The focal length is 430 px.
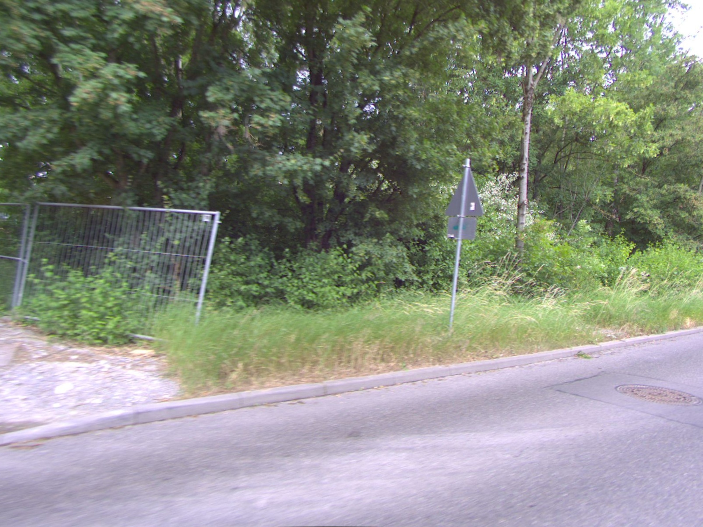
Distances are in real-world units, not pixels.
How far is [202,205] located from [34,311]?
2.88m

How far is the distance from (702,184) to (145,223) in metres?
28.6

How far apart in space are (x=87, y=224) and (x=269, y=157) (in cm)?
685

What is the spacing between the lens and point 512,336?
7.48 m

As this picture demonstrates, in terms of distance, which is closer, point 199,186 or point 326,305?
point 199,186

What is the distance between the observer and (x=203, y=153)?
683 cm

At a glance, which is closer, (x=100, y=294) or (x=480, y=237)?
(x=100, y=294)

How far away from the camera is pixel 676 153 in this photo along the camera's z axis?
75.6ft

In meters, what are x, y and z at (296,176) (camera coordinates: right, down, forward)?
(-0.88, -1.33, 6.83)

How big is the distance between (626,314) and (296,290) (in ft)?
24.6

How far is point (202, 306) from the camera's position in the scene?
233 inches

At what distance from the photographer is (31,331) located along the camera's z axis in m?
5.87

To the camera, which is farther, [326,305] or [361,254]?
[361,254]

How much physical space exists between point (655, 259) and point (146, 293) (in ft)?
52.7

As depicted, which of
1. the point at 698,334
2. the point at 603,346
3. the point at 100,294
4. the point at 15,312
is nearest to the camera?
the point at 100,294

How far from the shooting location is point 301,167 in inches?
250

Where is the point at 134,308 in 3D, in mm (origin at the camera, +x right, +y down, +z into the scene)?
(-3218, 643, 6269)

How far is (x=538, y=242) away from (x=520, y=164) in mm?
2477

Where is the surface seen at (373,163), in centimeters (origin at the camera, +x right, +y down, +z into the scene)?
(42, -192, 867)

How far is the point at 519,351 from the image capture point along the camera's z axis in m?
7.01

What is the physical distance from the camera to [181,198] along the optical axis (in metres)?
6.76

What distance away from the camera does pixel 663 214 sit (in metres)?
24.3

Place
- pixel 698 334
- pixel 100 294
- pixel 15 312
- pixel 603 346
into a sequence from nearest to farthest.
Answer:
pixel 100 294 → pixel 15 312 → pixel 603 346 → pixel 698 334
